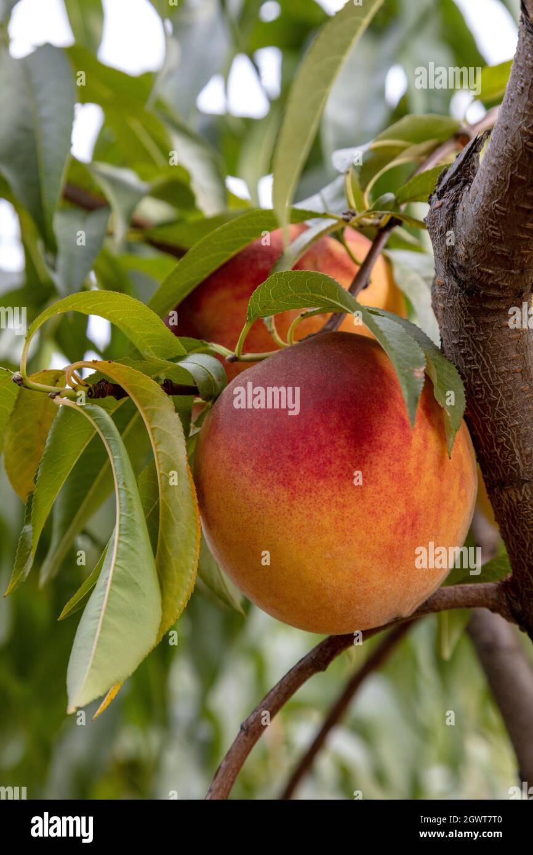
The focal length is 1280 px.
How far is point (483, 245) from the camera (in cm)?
32.8
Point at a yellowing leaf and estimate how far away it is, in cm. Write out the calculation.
Pixel: (29, 433)
Endpoints: (15, 491), (44, 371)
Size in pixels = sqrt((44 - 15)^2 + (491 - 371)^2) = 123 px
Real size ≈ 3.7 cm
Depth = focal length * real size / size in pixels = 1280 * 3.7 / 123 = 38.5 cm
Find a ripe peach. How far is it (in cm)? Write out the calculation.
Pixel: (320, 491)
Endpoints: (295, 345), (367, 625)
Size in pixels = sqrt((367 - 295)^2 + (625 - 345)^2) = 289 px
Real size ≈ 7.7 cm
Depth = focal length * real size / size in pixels = 1280 * 7.7 / 289 = 34.1 cm
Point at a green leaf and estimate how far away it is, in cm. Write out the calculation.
Pixel: (117, 588)
Endpoints: (107, 414), (107, 691)
Size in pixels = 691 - 414 = 277 px
Real size ≈ 6.6 cm
Depth = focal length * real size / size in pixels = 1280 * 6.6 / 277 = 30.5 cm
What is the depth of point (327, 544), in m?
0.337
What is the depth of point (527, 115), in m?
0.303
